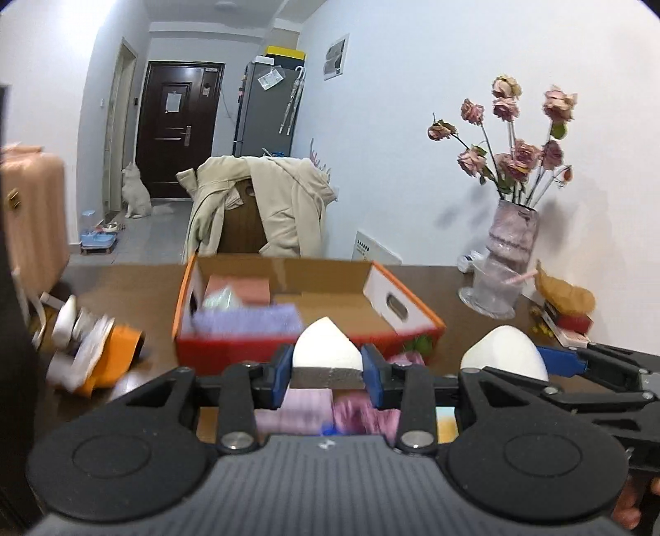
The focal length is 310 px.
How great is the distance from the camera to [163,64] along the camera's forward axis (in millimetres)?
3110

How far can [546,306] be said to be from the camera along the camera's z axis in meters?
0.607

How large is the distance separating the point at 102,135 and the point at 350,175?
2.541m

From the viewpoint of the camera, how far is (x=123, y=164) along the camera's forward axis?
314.0cm

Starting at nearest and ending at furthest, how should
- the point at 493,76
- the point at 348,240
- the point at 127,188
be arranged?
the point at 493,76
the point at 348,240
the point at 127,188

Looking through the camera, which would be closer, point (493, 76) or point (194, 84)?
point (493, 76)

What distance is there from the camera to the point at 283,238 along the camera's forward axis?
111.1 cm

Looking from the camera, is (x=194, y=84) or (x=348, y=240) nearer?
(x=348, y=240)

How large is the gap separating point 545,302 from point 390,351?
52.4 cm

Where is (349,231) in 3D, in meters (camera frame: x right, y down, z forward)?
(0.114, -0.254, 1.776)

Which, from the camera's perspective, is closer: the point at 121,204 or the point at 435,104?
the point at 435,104

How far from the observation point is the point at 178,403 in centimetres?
7.4

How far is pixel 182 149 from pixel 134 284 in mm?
4193

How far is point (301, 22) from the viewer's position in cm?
264.7

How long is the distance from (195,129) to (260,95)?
1.833 metres

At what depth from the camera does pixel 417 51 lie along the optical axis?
1.110 m

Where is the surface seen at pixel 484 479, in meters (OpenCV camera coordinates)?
(0.029, 0.038, 0.042)

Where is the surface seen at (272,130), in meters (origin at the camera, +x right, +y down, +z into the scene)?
(-0.545, -1.393, 2.710)

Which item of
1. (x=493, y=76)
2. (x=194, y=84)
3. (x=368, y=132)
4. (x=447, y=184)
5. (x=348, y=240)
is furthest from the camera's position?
(x=194, y=84)

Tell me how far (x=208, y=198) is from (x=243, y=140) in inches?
78.43

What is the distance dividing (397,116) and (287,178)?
66.2cm

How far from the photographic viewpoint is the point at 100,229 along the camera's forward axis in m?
2.222

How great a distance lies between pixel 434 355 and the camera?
0.441 m
